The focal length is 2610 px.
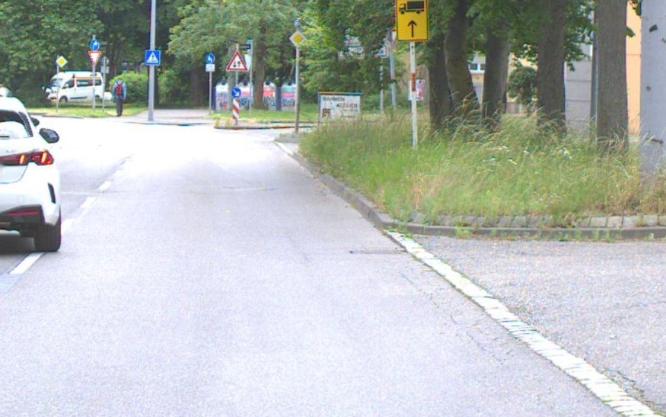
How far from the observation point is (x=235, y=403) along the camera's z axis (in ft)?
42.0

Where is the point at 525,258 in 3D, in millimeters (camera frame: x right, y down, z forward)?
(1706, 442, 23268)

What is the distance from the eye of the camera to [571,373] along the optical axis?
1444cm

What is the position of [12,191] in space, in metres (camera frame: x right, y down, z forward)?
(-2.86, -0.15, 23.24)

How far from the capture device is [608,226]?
85.4 feet

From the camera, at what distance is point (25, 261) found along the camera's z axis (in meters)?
23.1

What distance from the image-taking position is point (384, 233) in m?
27.5

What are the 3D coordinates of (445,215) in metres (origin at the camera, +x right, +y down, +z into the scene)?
(1.18, 0.07, 27.35)

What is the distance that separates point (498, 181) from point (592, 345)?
12484 millimetres

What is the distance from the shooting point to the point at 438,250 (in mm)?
24487

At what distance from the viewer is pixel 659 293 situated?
62.3ft

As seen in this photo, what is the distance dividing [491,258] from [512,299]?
4434 mm

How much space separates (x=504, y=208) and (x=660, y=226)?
72.8 inches

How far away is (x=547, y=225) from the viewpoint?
26318 millimetres

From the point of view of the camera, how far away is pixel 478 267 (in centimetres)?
2212
